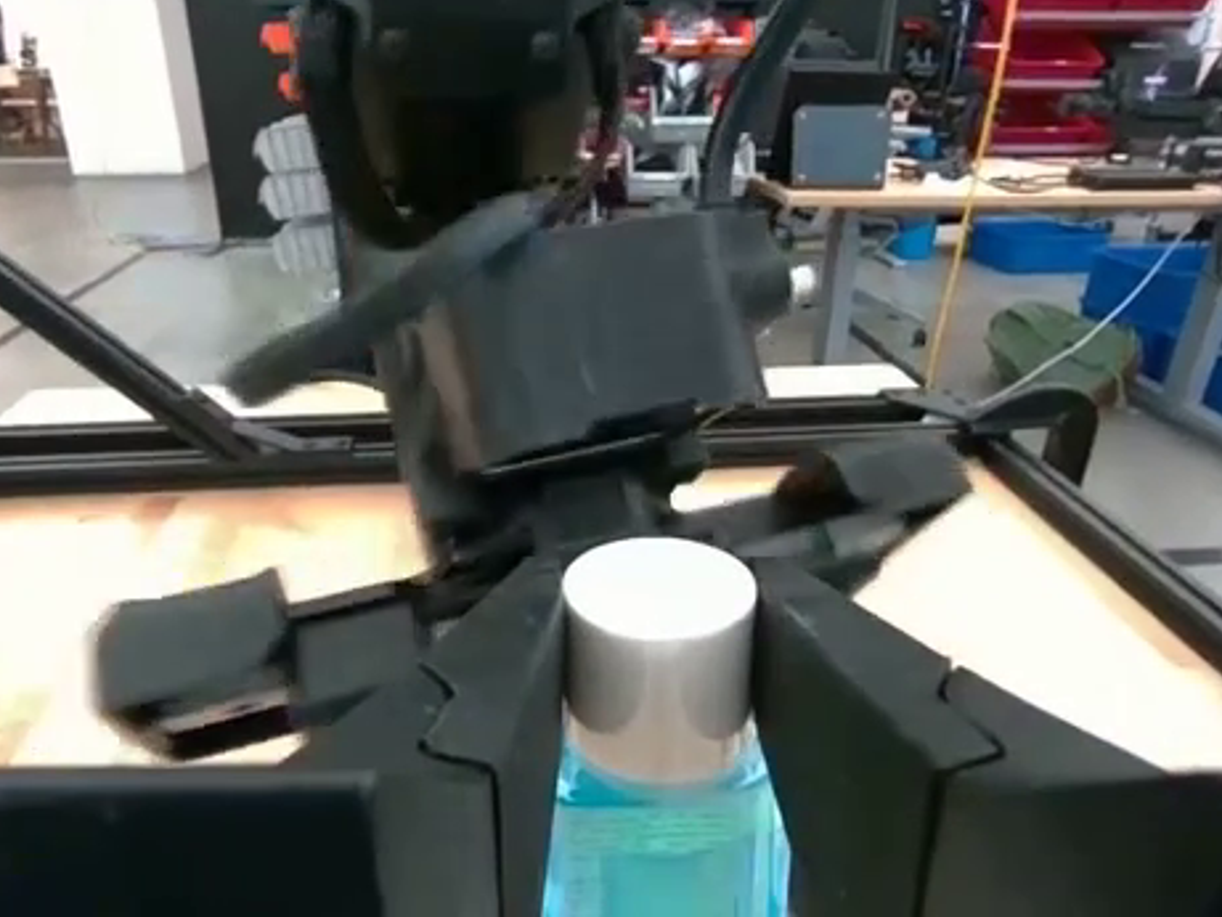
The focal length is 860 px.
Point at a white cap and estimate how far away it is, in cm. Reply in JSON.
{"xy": [661, 594], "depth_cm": 9.8}
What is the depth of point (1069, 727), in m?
0.063
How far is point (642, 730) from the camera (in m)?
0.095
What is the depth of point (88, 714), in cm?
37.2
